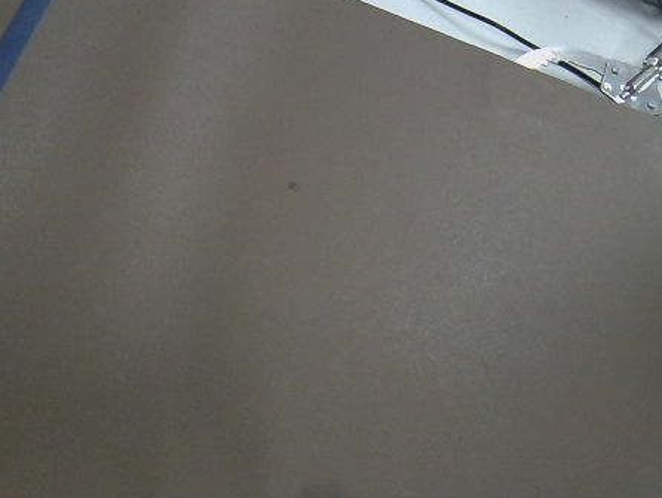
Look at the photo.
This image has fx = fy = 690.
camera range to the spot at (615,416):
27.7 centimetres
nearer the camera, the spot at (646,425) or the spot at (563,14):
the spot at (646,425)
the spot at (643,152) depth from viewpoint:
35.4 centimetres
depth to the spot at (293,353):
24.7 centimetres
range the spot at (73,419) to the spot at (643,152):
29.4 centimetres
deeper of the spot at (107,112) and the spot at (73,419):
the spot at (107,112)
